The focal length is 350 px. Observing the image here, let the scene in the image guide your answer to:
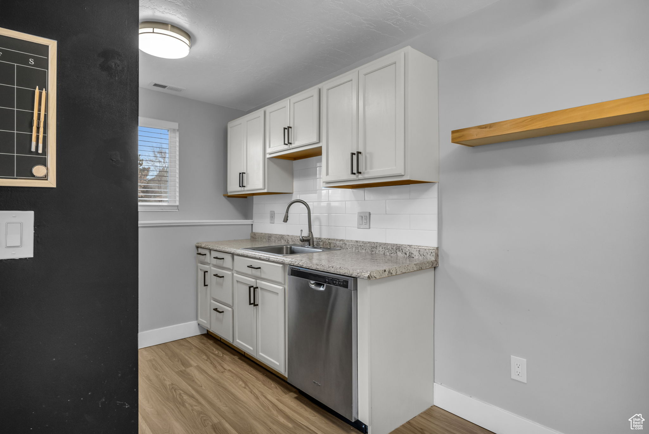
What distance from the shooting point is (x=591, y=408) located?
166 centimetres

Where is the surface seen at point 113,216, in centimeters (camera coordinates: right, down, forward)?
(-64, 0, 106)

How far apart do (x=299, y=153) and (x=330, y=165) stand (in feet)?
1.77

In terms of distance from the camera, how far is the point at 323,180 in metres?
2.59

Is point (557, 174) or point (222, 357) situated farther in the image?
point (222, 357)

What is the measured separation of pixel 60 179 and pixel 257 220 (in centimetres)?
295

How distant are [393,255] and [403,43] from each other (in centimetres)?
148

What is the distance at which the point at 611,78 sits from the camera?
161cm

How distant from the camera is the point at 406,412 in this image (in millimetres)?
2076

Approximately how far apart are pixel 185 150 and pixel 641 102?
136 inches

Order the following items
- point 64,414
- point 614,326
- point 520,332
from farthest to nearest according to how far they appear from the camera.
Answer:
1. point 520,332
2. point 614,326
3. point 64,414

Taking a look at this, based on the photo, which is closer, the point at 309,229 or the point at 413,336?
the point at 413,336

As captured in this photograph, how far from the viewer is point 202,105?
146 inches

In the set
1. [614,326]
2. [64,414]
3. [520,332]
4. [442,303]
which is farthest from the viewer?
[442,303]

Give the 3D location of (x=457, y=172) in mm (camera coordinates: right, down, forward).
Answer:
(816, -271, 2164)

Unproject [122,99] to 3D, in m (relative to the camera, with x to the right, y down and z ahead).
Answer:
(-0.62, -0.36, 1.08)

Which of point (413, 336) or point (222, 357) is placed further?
point (222, 357)

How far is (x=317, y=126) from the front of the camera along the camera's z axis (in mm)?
2656

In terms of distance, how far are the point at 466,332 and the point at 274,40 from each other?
2.26 m

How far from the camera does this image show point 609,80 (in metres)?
1.61

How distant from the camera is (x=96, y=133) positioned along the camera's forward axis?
1039mm

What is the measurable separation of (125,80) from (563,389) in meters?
2.30

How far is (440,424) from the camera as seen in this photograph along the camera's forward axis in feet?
6.73
